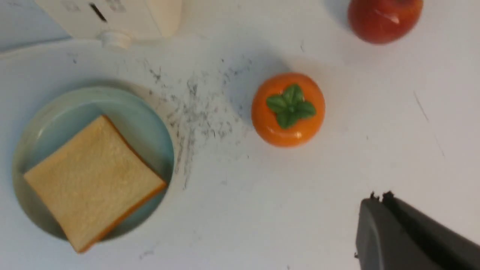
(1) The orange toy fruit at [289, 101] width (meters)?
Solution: Just about 0.08 metres.
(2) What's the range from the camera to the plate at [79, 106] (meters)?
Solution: Around 0.42 metres.
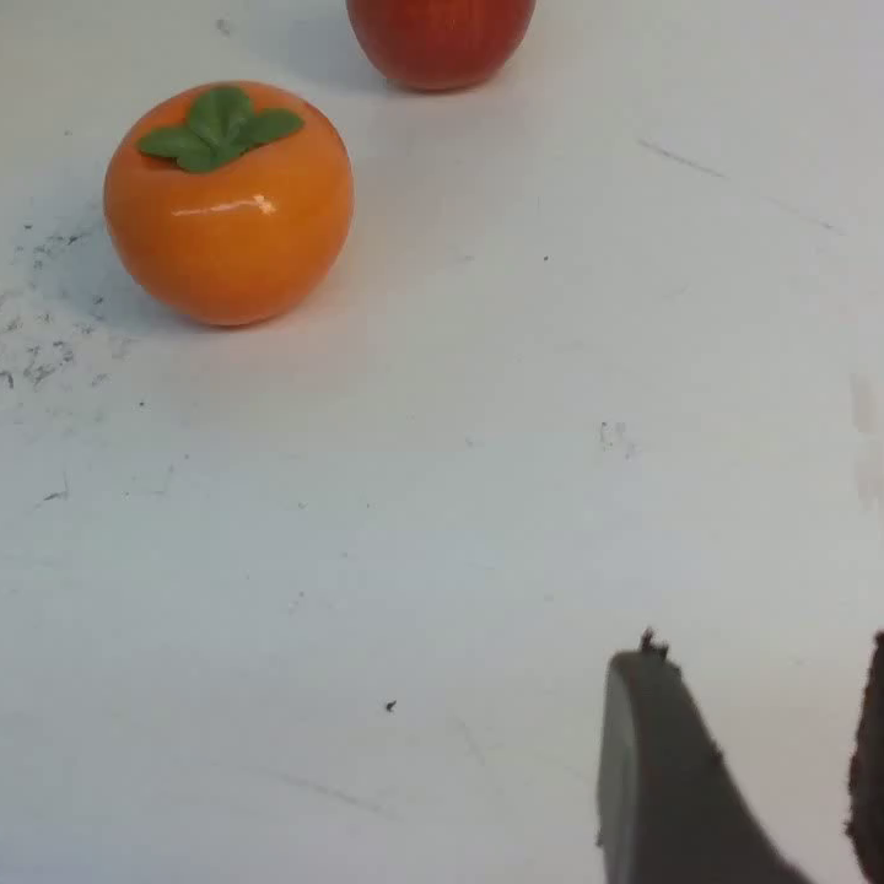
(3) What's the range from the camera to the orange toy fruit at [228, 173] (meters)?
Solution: Around 0.34 metres.
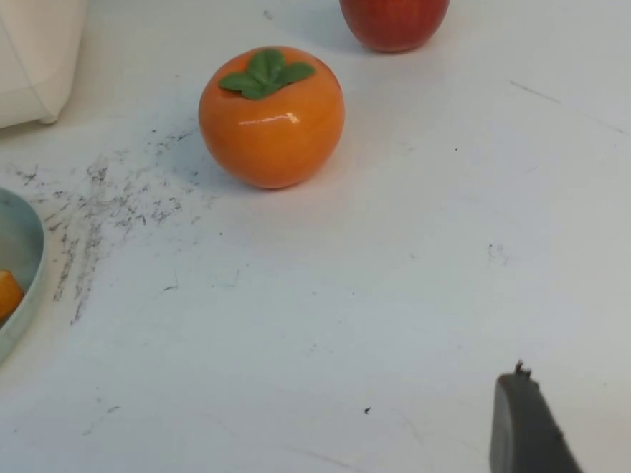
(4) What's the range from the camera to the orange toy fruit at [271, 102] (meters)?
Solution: Around 0.34 metres.
